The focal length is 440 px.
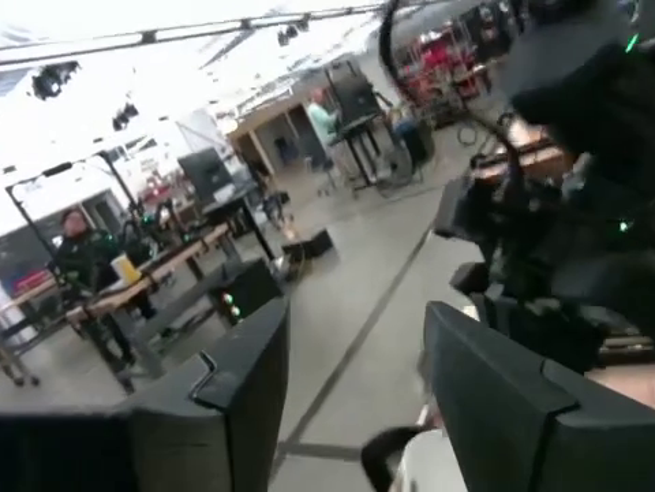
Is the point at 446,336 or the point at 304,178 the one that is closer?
the point at 446,336

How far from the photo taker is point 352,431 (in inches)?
80.01

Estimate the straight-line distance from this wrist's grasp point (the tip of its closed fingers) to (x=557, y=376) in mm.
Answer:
49

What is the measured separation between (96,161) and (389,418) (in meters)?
3.989

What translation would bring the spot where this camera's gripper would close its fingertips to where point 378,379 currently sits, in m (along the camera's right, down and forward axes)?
(0.257, 0.676, 2.194)

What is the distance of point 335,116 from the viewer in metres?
4.869

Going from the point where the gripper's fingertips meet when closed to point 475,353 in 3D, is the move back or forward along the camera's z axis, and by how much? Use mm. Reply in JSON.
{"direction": "back", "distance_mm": 30}

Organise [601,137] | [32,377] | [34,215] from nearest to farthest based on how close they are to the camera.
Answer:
[601,137], [34,215], [32,377]

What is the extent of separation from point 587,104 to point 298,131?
512.6 cm

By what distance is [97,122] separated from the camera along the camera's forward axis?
4.573 meters

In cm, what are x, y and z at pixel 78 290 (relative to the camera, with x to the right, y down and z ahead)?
(-183.8, 32.8, 323.0)

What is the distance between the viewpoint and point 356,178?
16.768 feet

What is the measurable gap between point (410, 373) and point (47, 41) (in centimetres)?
296.4

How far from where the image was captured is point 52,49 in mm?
2799

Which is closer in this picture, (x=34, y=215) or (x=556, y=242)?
(x=556, y=242)

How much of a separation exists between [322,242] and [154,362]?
73.47 inches

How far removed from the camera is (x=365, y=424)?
204.7 centimetres

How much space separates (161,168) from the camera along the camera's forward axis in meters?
4.809

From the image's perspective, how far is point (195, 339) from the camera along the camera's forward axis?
3.718 m

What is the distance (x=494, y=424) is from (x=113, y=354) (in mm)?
3832

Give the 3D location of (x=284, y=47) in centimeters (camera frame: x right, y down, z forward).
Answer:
(-49.4, -227.5, 506.9)

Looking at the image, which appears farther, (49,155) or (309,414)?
(49,155)

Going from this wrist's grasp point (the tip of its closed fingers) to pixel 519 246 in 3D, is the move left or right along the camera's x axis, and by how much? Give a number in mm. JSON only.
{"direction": "right", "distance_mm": 95}

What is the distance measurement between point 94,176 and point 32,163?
68.7 centimetres

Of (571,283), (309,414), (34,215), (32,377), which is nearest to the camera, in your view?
(571,283)

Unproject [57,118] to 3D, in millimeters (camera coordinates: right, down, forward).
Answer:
(-2617, -1238, 4252)

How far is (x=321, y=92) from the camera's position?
4.910 metres
